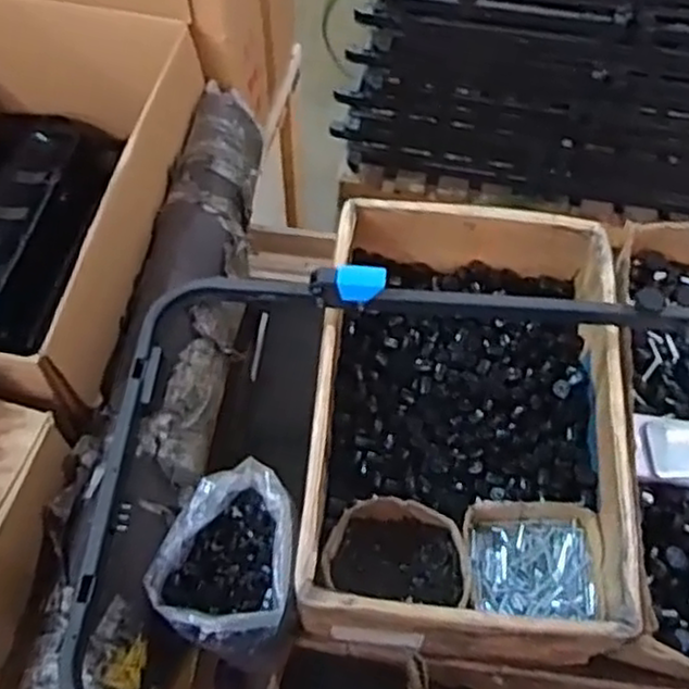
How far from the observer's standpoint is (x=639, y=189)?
2024 mm

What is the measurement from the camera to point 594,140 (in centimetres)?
203.9

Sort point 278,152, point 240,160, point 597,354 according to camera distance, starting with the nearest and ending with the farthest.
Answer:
point 597,354 → point 240,160 → point 278,152

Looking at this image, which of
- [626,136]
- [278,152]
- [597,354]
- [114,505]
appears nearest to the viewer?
[114,505]

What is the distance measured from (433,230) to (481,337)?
0.521 ft

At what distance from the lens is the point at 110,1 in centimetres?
104.4

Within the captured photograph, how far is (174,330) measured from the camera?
2.901 ft

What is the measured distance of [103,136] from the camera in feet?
3.880

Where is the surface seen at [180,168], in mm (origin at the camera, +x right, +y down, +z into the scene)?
(-215, -231, 1028)

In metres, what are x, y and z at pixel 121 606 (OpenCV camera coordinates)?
(-0.217, 0.255, 0.757)

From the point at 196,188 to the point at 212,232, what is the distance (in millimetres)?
59

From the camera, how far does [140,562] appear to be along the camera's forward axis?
0.785 m

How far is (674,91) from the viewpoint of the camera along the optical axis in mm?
1998

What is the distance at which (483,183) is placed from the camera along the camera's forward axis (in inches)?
81.03

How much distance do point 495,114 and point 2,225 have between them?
56.73 inches

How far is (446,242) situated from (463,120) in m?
1.177

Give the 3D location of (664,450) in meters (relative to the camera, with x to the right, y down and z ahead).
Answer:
(0.392, 0.130, 0.944)

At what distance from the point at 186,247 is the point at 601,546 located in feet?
2.050

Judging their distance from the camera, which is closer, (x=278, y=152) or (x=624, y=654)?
(x=624, y=654)

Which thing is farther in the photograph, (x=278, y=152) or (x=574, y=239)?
(x=278, y=152)

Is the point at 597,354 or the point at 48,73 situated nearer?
the point at 597,354

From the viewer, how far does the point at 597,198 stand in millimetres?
2013

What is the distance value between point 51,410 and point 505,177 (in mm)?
1530
